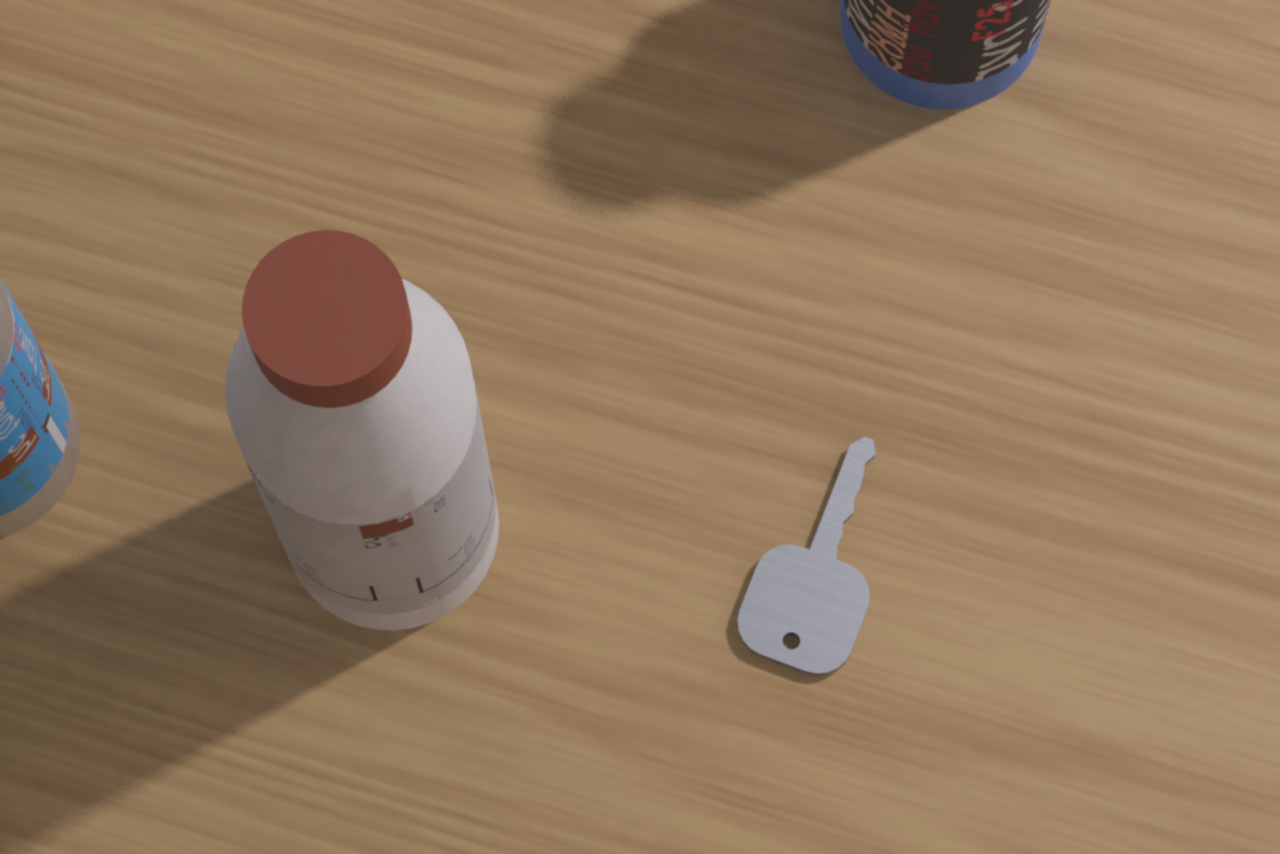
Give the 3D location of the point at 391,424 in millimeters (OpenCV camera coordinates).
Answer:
(-47, 0, 599)

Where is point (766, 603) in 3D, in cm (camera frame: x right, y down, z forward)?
(2.8, 3.9, 71.0)

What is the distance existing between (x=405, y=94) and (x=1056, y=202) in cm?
15.5

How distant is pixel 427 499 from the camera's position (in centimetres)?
62.9

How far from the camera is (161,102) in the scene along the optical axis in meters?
0.751

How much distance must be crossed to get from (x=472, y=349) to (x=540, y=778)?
0.101 m

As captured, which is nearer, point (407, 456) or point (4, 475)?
point (407, 456)

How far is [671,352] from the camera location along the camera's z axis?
0.732 meters

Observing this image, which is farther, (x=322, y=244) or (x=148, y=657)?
(x=148, y=657)

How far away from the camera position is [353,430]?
596mm

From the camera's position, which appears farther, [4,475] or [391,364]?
[4,475]

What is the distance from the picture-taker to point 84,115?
750 mm

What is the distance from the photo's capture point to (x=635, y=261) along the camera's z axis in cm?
73.8

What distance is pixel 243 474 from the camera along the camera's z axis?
724mm

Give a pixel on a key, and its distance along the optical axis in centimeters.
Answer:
(811, 588), 71.1 centimeters

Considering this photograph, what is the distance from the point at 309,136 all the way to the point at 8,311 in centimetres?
12.1

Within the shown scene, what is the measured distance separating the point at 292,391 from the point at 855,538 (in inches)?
7.11

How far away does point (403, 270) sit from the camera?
73.8 centimetres
